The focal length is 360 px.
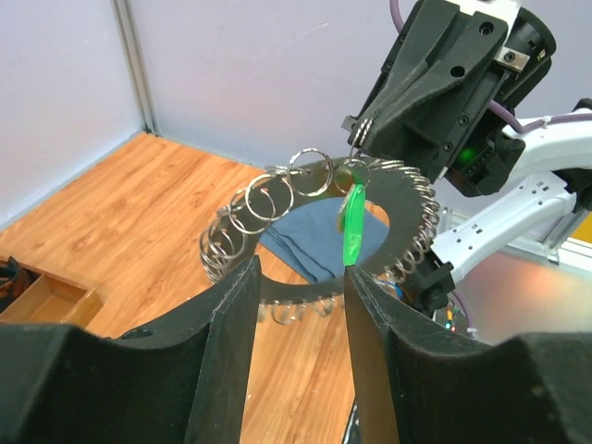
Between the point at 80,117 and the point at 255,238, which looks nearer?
the point at 255,238

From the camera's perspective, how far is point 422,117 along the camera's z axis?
0.709 ft

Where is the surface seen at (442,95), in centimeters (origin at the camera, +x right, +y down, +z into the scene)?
(8.6, -7.9, 21.9)

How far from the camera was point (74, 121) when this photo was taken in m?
0.783

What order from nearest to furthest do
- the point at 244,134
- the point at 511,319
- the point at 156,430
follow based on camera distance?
the point at 156,430 → the point at 511,319 → the point at 244,134

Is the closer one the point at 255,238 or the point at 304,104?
the point at 255,238

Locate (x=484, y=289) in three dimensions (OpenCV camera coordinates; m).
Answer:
(0.342, 0.120, 0.672)

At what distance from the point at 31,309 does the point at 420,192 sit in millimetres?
626

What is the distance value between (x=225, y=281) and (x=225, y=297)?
14 mm

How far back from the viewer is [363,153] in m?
0.173

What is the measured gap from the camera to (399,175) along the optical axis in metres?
0.167

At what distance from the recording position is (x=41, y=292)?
56.0 cm

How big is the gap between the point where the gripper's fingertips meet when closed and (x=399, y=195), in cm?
6.0

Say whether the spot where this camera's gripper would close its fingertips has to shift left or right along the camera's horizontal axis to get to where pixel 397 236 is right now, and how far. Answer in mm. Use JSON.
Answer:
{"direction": "right", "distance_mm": 48}

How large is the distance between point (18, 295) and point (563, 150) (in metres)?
0.745

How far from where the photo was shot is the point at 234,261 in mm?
196

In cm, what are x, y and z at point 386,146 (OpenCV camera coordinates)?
(4.4, -4.1, 18.9)

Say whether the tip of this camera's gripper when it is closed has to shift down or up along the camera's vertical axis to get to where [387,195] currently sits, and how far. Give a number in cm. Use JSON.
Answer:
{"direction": "up", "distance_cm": 3.3}

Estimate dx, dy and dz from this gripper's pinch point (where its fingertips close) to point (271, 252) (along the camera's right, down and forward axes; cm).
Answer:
(-5.7, 3.3, 54.3)

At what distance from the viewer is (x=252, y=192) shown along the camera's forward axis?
179 mm

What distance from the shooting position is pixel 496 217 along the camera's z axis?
0.498 metres

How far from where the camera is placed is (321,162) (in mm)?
170

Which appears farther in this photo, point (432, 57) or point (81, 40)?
point (81, 40)

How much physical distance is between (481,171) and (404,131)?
6.75 inches

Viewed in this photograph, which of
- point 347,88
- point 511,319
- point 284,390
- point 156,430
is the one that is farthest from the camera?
point 347,88

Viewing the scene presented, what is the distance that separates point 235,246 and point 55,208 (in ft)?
2.328

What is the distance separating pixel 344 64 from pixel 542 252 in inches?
22.18
